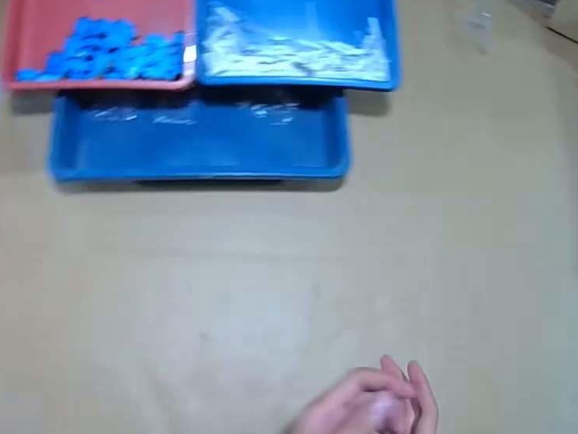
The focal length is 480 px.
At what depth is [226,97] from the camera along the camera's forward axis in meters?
0.594

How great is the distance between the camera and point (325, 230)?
55.6cm

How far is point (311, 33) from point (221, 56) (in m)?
0.114

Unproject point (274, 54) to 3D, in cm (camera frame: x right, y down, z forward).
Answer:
(-1.0, -19.4, 55.9)

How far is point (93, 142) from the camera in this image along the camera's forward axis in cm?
55.9

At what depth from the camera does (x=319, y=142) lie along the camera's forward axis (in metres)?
0.586

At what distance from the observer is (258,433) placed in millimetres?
489

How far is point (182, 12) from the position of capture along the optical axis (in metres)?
0.535

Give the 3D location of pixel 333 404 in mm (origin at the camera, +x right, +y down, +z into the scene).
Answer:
(39, 141, 350)

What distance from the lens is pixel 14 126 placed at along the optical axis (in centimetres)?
56.9

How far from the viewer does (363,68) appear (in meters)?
0.556

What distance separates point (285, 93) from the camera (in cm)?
59.5

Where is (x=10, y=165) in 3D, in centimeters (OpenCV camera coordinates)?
(-35.5, -7.5, 54.7)
